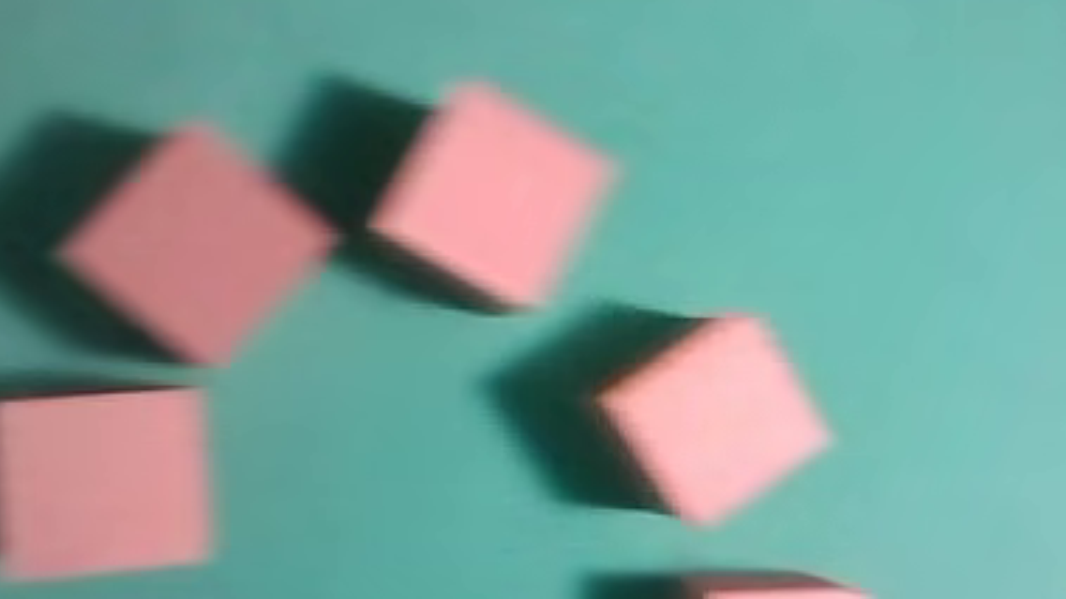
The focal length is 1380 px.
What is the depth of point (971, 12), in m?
0.308
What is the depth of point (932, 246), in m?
0.308
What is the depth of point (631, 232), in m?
0.289
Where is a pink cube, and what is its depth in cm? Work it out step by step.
Position in the image: (97, 476)
Edge pixels: (91, 394), (103, 570)
Size in pixels = sqrt((103 - 91)^2 + (570 - 394)^2) = 176 px
True size: about 3.0 cm
Depth = focal length * true size / size in pixels = 1380 * 3.0 / 176 = 23.5 cm
